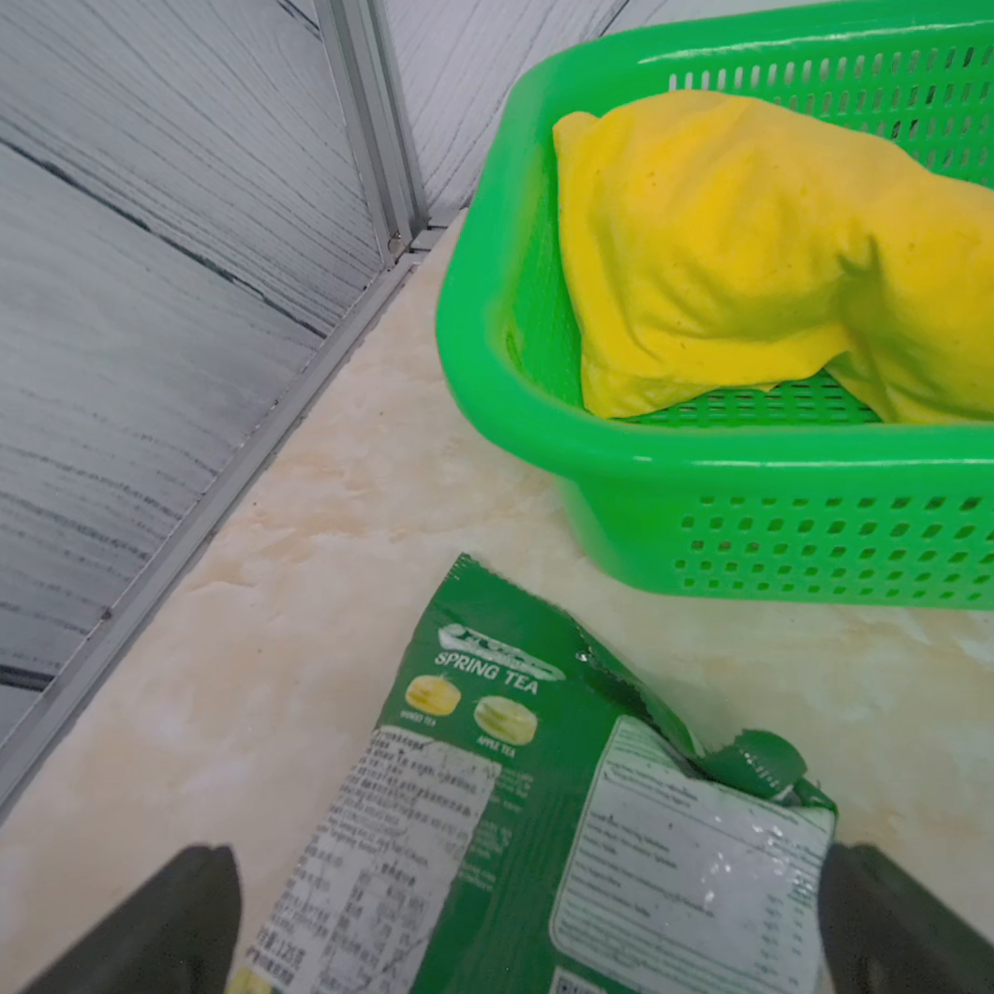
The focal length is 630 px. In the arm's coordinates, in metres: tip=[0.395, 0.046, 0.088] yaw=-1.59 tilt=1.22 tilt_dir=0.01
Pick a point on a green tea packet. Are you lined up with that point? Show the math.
Green tea packet: pixel (493, 788)
Where the gripper would land if lowered vertically: (518, 919)
Offset right in the picture ≈ -0.005 m
Offset up in the picture ≈ 0.026 m
Picture right, in the arm's axes = (cos(yaw), sin(yaw)) = (cos(-1.59), sin(-1.59)) = (-0.019, -1.000)
Picture up, in the arm's axes = (-sin(yaw), cos(yaw)) = (1.000, -0.019)
Move = offset right * picture right + offset up * picture up = -0.005 * (-0.019, -1.000) + 0.026 * (1.000, -0.019) = (0.026, 0.005) m
Target = tip + move = (0.395, 0.046) + (0.026, 0.005) = (0.421, 0.051) m
Length of the move = sqrt(0.026^2 + 0.005^2) = 0.026 m
Lined up (within 0.02 m)? 0.026 >= 0.02, so no
